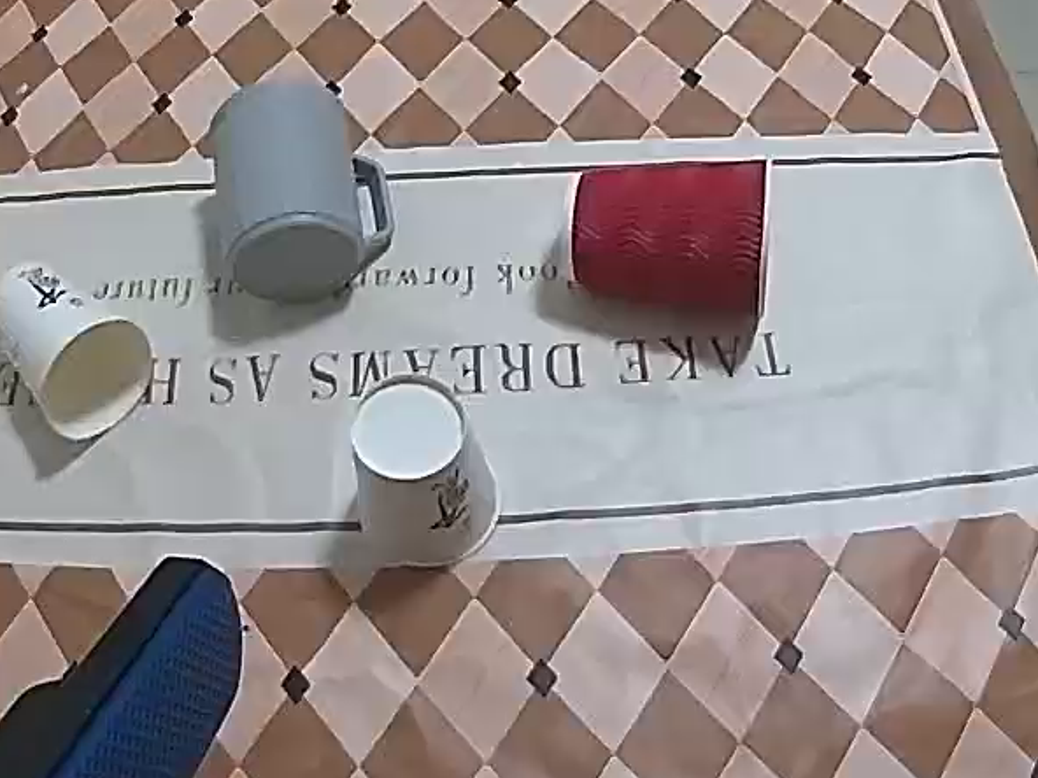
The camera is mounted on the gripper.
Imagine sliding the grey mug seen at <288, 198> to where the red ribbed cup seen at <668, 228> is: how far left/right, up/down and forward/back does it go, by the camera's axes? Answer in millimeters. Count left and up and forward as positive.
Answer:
-199, -16, +14
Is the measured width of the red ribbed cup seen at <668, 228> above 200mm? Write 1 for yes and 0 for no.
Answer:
0
